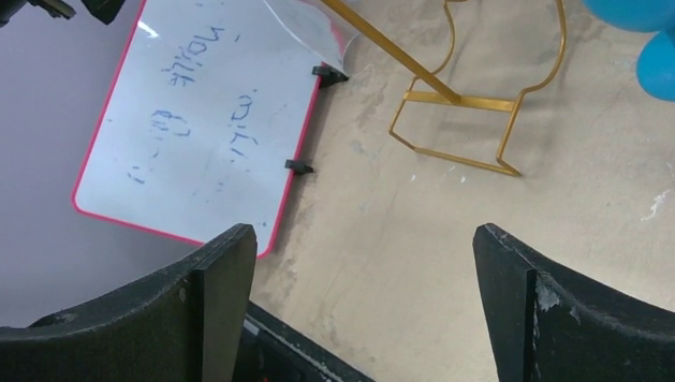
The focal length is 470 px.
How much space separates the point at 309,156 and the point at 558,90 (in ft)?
1.28

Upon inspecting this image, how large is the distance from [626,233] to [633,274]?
3.3 cm

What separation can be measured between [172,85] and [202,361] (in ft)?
2.22

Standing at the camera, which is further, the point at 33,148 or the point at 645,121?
the point at 33,148

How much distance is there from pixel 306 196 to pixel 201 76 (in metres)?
0.24

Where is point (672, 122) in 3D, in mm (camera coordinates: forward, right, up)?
(347, 265, 54)

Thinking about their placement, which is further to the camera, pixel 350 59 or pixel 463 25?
pixel 350 59

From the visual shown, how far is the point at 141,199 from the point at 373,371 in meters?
0.42

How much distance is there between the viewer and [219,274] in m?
0.12

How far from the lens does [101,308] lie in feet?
0.28

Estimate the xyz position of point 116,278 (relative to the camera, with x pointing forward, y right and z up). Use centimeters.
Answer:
(81.1, -37.1, -14.7)

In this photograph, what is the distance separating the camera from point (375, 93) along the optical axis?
0.65m

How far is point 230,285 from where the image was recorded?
0.12 m

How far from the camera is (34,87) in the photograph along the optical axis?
705 millimetres

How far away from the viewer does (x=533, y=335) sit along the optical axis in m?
0.10

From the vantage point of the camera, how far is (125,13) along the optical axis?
0.76 meters

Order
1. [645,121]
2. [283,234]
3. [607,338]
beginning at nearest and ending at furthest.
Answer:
[607,338] → [645,121] → [283,234]

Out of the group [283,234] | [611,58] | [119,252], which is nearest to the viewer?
[611,58]

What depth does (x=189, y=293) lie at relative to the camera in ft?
0.32

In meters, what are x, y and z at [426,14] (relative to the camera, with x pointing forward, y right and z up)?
(0.621, 0.121, 0.240)

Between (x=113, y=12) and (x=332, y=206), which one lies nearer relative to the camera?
(x=113, y=12)

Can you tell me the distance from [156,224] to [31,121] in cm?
24.2

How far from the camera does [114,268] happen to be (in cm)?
80.0
